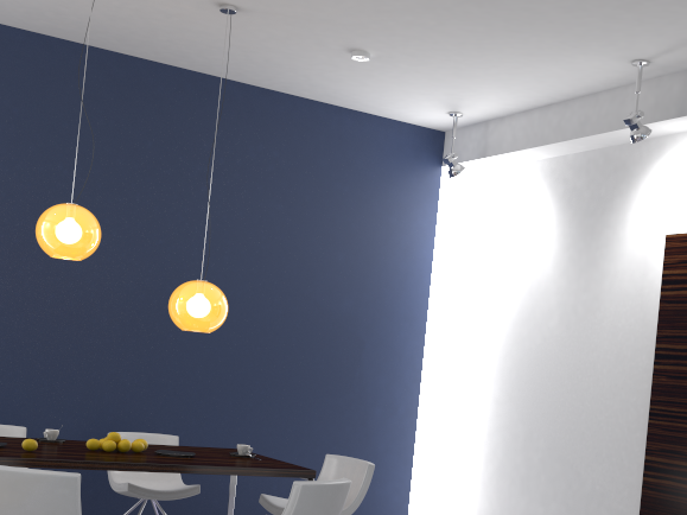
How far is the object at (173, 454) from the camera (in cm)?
623.0
